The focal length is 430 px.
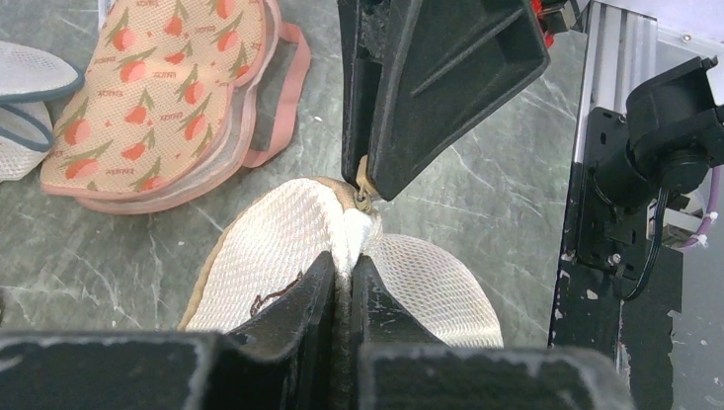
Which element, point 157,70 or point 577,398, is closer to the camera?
point 577,398

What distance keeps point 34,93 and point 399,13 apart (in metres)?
0.37

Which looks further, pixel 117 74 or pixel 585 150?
pixel 585 150

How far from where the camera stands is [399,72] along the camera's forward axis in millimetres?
138

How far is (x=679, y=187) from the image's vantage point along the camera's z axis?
35.5 cm

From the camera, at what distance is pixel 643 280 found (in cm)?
35.7

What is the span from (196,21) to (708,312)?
609 millimetres

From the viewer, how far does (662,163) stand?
1.134 feet

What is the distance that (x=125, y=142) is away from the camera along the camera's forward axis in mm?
401

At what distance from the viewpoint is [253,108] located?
1.429 ft

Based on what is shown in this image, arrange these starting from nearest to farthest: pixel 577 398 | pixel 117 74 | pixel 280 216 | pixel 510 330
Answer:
1. pixel 577 398
2. pixel 280 216
3. pixel 510 330
4. pixel 117 74

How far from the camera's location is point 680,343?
39.1 cm

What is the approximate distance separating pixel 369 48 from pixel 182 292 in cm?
30.0

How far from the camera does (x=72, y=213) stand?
392mm

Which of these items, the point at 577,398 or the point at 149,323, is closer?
the point at 577,398

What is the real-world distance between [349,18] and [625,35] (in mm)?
562

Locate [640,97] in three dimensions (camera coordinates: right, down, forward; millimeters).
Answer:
(240, -93, 363)

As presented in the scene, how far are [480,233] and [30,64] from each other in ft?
1.57

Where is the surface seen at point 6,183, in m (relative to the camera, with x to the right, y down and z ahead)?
(-0.333, -0.020, 0.399)

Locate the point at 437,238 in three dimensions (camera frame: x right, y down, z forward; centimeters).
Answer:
(7.4, 3.3, 41.6)

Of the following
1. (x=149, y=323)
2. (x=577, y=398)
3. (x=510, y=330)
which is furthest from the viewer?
(x=510, y=330)

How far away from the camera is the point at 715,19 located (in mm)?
560

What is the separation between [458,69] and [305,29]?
1.342ft
